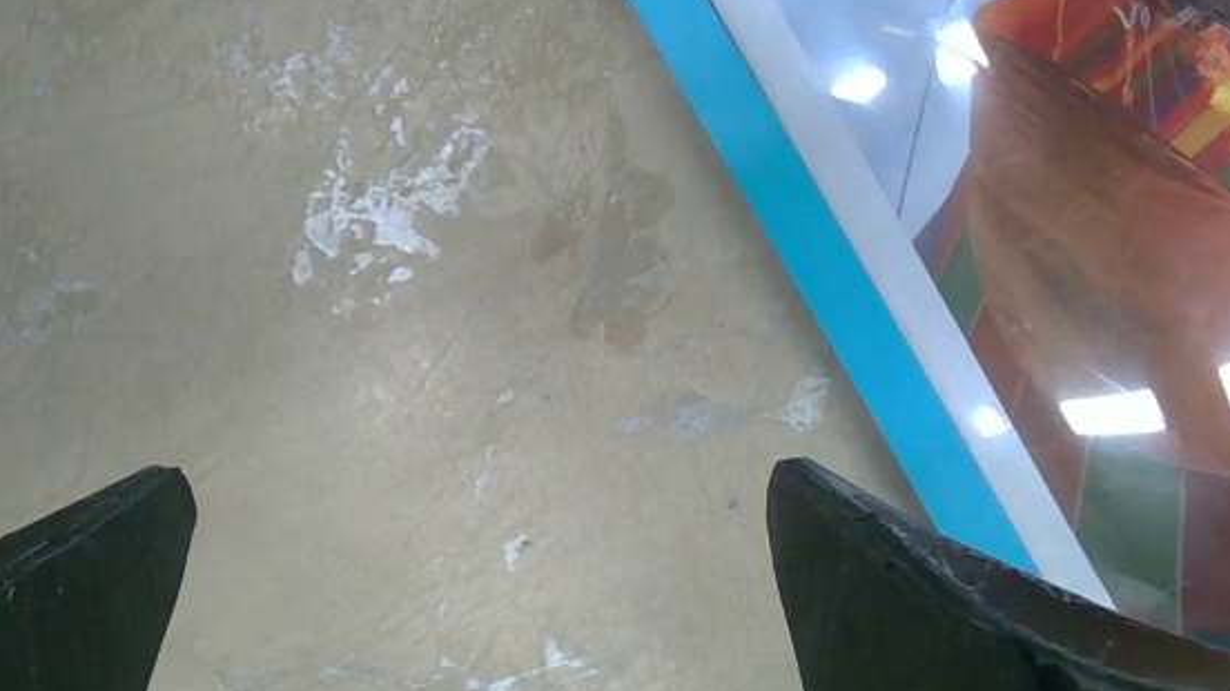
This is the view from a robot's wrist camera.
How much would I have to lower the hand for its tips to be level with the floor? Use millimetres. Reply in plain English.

The tool tip's height over the floor is 164 millimetres.

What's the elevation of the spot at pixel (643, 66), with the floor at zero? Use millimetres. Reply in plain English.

The spot at pixel (643, 66) is 0 millimetres above the floor.

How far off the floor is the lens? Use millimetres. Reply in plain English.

The camera is 309 millimetres above the floor.

